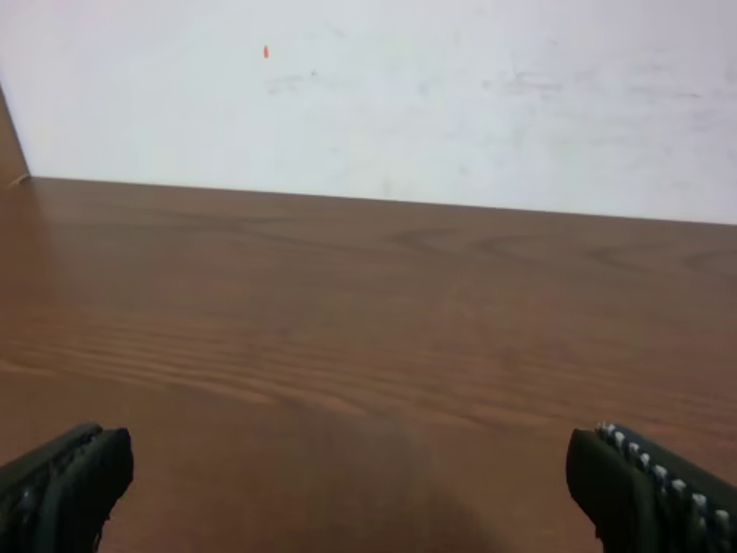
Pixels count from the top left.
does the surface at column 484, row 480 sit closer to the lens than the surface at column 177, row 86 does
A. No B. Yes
B
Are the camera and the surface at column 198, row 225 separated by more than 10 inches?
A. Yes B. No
A
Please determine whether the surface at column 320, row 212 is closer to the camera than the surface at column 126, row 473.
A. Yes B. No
B
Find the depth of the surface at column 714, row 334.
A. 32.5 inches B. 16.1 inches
B
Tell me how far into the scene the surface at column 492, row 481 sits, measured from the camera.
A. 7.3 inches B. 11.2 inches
B
